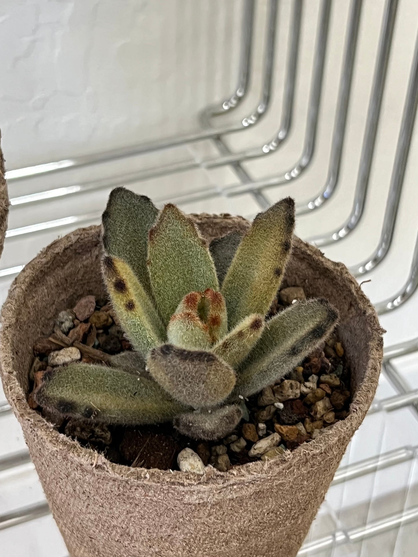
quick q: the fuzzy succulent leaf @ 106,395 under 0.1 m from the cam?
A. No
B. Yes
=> A. No
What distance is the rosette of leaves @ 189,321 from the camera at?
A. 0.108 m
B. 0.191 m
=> B. 0.191 m
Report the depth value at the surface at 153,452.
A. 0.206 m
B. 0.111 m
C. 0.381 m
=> A. 0.206 m
